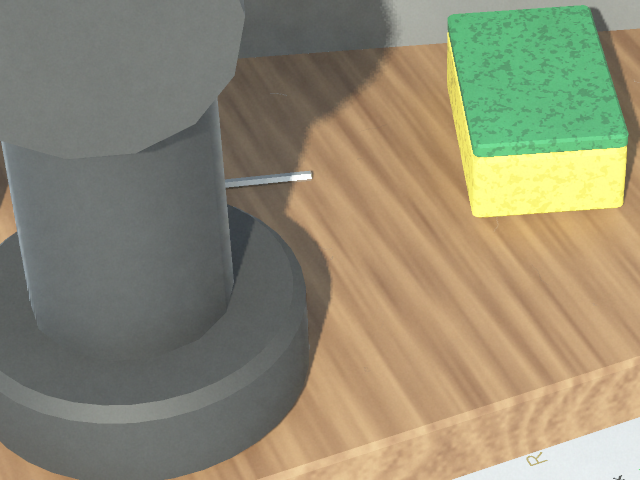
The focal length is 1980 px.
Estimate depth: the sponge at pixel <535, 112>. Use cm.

72.1 cm

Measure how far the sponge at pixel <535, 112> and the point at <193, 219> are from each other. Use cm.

16.9 cm

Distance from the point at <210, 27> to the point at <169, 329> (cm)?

12.7 cm

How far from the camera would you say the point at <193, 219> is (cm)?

60.7 cm

